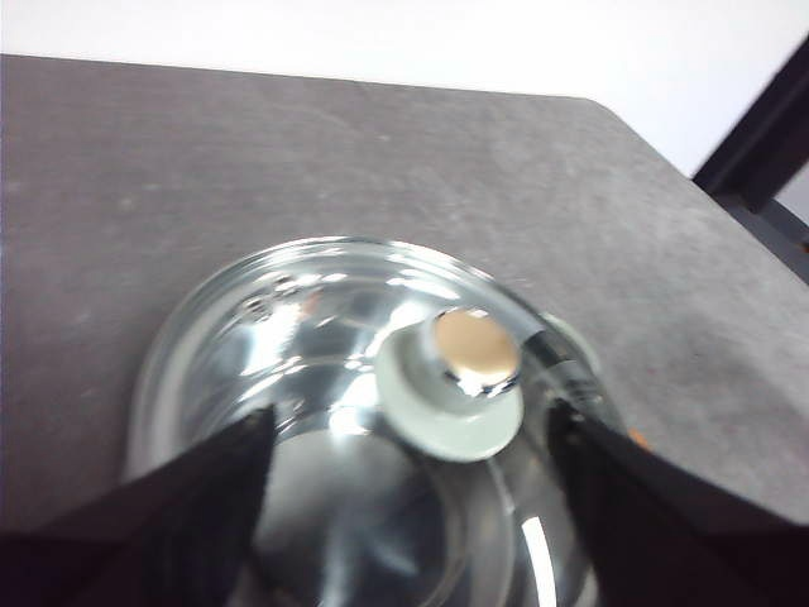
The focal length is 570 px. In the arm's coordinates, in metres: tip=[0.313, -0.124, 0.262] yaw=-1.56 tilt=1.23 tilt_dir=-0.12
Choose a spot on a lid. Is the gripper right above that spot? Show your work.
Lid: at (341, 417)
Going straight down, the gripper lands: below the image
Gap right in the image ≈ 0.017 m
Gap up in the image ≈ 0.146 m
Image right, in the arm's axes = (cos(yaw), sin(yaw)) = (cos(-1.56), sin(-1.56)) = (0.011, -1.000)
Image up, in the arm's axes = (-sin(yaw), cos(yaw)) = (1.000, 0.011)
Move = gap right × image right + gap up × image up = 0.017 × (0.011, -1.000) + 0.146 × (1.000, 0.011) = (0.146, -0.015) m
Goal = tip + move = (0.313, -0.124) + (0.146, -0.015) = (0.459, -0.139) m
Length of the move = √(0.146² + (-0.015)²) = 0.147 m
Lined up (within 0.02 m)? 0.147 ≥ 0.02, so no
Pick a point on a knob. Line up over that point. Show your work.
Knob: at (459, 392)
Going straight down, the gripper lands: below the image
Gap right in the image ≈ 0.038 m
Gap up in the image ≈ 0.071 m
Image right, in the arm's axes = (cos(yaw), sin(yaw)) = (cos(-1.56), sin(-1.56)) = (0.011, -1.000)
Image up, in the arm's axes = (-sin(yaw), cos(yaw)) = (1.000, 0.011)
Move = gap right × image right + gap up × image up = 0.038 × (0.011, -1.000) + 0.071 × (1.000, 0.011) = (0.071, -0.037) m
Goal = tip + move = (0.313, -0.124) + (0.071, -0.037) = (0.384, -0.161) m
Length of the move = √(0.071² + (-0.037)²) = 0.080 m
Lined up before the move (within 0.02 m)? 0.080 ≥ 0.02, so no
